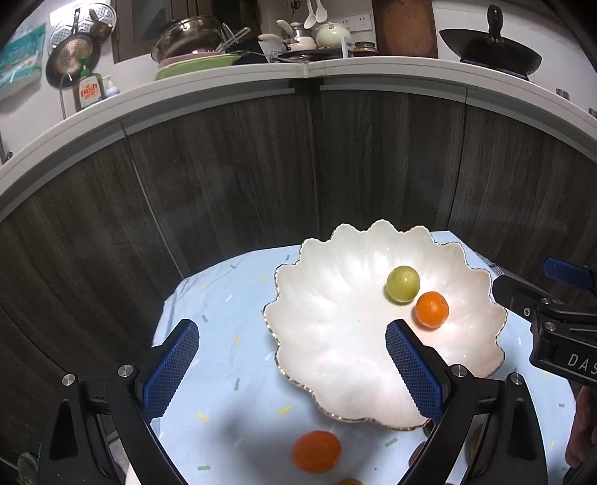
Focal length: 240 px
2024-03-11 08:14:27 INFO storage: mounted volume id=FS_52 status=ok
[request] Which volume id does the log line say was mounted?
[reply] FS_52
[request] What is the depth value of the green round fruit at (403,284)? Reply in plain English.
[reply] In camera coordinates, the green round fruit at (403,284) has a depth of 28.1 cm.
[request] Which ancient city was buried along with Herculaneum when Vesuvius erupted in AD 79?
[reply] Pompeii
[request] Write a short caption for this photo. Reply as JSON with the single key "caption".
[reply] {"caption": "Gripper jaws reaching over a table in a kitchen"}
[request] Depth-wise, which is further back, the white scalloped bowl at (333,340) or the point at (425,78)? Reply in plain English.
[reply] Measured from the camera, the farther of the white scalloped bowl at (333,340) and the point at (425,78) is the point at (425,78).
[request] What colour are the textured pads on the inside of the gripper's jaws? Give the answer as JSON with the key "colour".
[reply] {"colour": "blue"}
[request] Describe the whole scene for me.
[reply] A black gripper reaches over a table with a pale blue covering, where a white scalloped dish holds a green and an orange round fruit. Another orange fruit lies on the table in front of the dish. Behind it are dark wood-look cabinets under a curved pale counter crowded with pans and other kitchen items.
